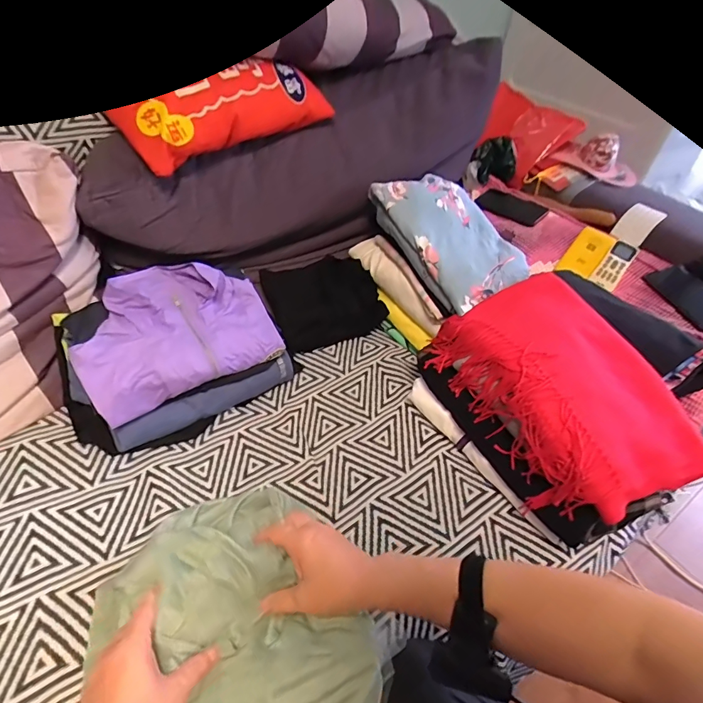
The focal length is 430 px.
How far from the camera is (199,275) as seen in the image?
0.691m

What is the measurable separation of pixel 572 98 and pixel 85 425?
116.9cm

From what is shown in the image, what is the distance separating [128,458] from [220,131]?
1.749 ft

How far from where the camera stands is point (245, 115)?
69.5 cm

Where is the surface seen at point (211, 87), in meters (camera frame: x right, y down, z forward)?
(-0.219, -0.414, 0.670)

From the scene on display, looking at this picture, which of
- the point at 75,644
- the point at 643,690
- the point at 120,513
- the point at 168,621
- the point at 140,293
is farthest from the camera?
the point at 140,293

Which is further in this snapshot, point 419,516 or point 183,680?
point 419,516

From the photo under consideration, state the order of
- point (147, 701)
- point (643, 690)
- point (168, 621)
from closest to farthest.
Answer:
1. point (643, 690)
2. point (147, 701)
3. point (168, 621)

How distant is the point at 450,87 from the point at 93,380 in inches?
30.87

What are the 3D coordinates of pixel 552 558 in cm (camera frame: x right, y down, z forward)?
(28.6, 29.4, 60.8)

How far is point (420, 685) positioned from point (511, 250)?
642mm

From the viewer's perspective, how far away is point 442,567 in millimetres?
410

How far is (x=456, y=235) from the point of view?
2.431 ft

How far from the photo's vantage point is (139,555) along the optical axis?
498 mm

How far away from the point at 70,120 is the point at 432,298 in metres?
0.684

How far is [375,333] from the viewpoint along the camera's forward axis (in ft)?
2.893

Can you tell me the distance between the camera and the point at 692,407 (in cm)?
87.4

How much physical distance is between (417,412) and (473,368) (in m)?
0.151

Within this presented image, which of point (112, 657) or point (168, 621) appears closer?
point (112, 657)

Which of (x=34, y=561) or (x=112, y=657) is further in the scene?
(x=34, y=561)

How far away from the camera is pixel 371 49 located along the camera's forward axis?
0.763 meters

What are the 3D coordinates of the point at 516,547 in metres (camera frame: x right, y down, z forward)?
(0.234, 0.278, 0.608)

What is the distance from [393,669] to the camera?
44.1 centimetres
